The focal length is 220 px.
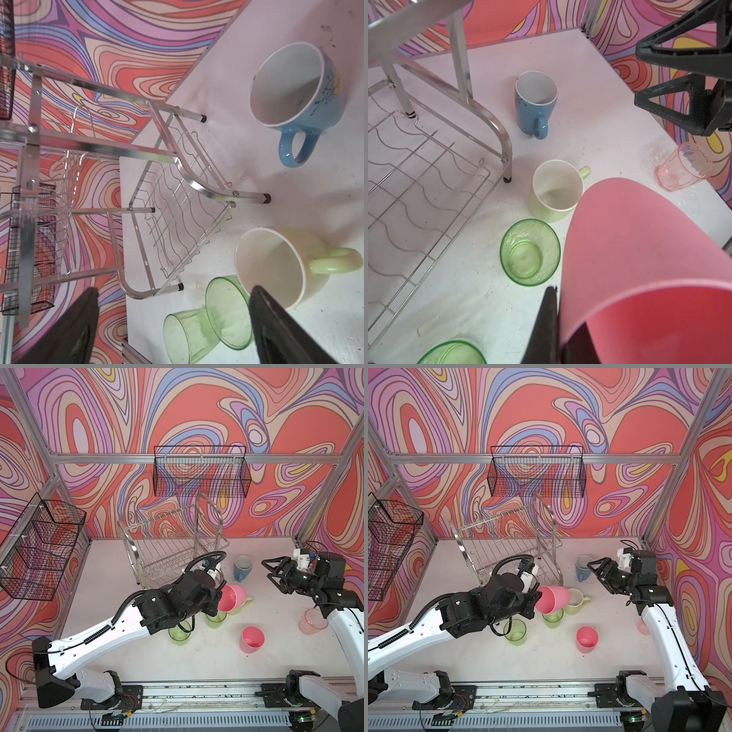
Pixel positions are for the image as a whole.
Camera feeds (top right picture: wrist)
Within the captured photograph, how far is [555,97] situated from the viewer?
407 mm

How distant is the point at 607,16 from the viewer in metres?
0.668

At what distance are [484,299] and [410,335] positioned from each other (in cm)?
10.0

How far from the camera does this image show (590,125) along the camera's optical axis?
0.534 m

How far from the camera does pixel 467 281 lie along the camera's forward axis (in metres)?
0.349

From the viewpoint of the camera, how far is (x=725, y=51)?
14.6cm

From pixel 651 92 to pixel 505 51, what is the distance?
0.471m

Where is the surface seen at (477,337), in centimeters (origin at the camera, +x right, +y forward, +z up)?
(-10.5, 32.3, -21.2)

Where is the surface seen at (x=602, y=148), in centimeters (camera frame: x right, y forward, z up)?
(12.7, 51.3, 7.7)

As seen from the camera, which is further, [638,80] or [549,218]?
[638,80]

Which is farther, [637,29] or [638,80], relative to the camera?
[638,80]

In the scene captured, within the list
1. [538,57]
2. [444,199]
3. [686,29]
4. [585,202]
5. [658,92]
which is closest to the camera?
[585,202]

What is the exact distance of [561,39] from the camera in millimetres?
655

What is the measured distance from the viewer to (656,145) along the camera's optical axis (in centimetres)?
55.3

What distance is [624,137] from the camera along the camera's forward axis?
21.33 inches

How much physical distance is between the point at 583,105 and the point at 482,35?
1.065ft

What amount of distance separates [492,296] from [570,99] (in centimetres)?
44.8
